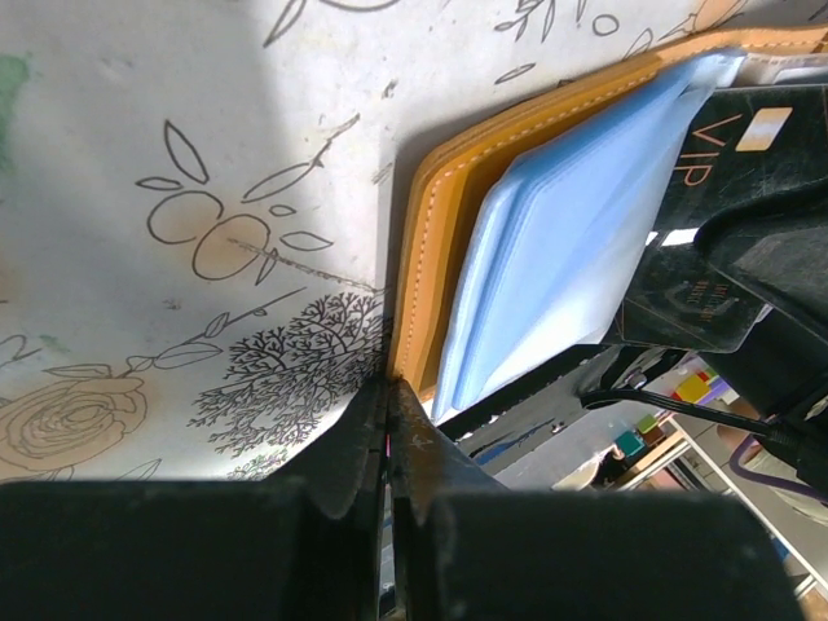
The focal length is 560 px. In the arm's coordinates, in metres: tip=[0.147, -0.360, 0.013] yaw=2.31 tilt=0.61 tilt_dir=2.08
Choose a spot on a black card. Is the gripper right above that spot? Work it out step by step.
Black card: pixel (776, 136)
Spot straight below the gripper: (381, 381)
Gap right in the image ≈ 0.099 m
Gap up in the image ≈ 0.051 m
Image right, in the arm's axes = (cos(yaw), sin(yaw)) = (cos(2.31), sin(2.31)) = (-0.674, 0.739)
Image up, in the arm's axes = (-sin(yaw), cos(yaw)) = (-0.739, -0.674)
Move = gap right · image right + gap up · image up = 0.099 · (-0.674, 0.739) + 0.051 · (-0.739, -0.674) = (-0.104, 0.039) m
Goal = tip + move = (0.147, -0.360) + (-0.104, 0.039) = (0.043, -0.321) m
Length of the move = √((-0.104)² + 0.039²) = 0.111 m
Lined up (within 0.02 m)? 0.111 ≥ 0.02, so no
